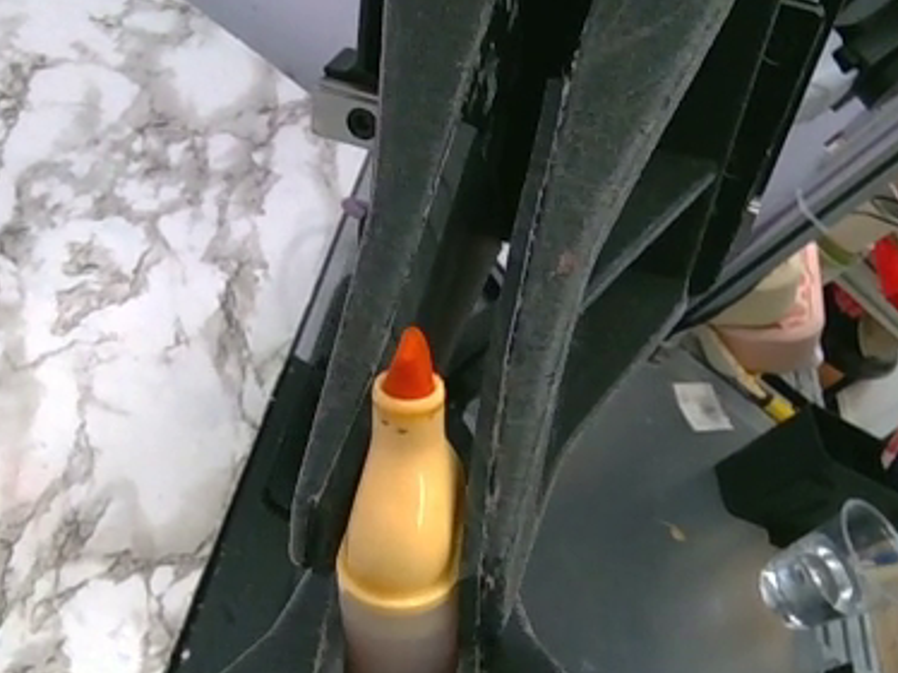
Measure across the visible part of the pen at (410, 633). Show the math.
Real size ≈ 1.2 cm
Edge pixels: (344, 631), (454, 635)
Size in the image = √((454 - 344)² + (635 - 631)²) = 110 px
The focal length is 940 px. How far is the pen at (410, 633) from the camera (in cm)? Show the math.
Distance = focal length · real size / size in the image = 940 · 1.2 / 110 = 10.3 cm
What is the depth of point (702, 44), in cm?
10.3
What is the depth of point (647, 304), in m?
0.151
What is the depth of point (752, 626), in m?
0.748
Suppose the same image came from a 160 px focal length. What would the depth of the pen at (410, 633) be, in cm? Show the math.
Distance = focal length · real size / size in the image = 160 · 1.2 / 110 = 1.7 cm
